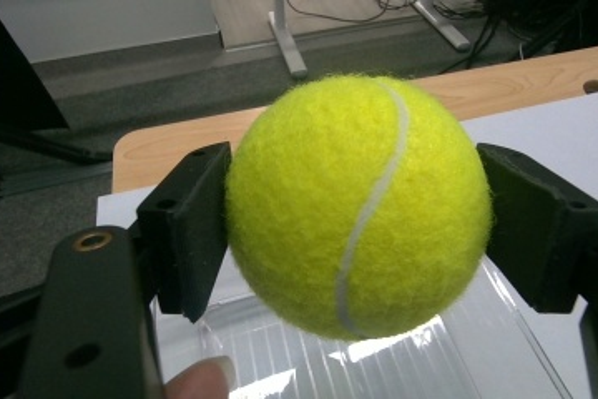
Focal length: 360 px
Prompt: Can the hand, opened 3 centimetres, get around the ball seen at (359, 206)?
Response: no

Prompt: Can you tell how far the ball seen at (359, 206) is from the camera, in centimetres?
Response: 7.7 centimetres

